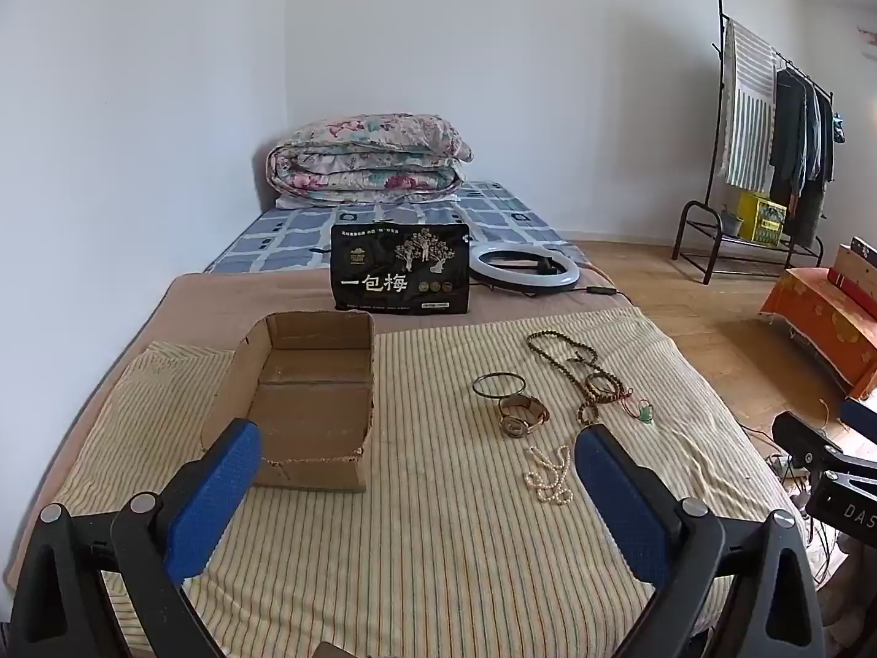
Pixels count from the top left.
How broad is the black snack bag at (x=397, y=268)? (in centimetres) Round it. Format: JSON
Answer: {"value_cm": 15}
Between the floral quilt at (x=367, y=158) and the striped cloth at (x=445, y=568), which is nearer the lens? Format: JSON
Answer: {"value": "striped cloth"}
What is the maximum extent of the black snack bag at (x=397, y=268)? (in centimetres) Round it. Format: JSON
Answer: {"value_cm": 23}
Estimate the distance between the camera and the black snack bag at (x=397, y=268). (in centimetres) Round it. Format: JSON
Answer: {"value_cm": 63}
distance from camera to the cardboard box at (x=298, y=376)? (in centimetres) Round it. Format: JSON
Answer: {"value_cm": 49}
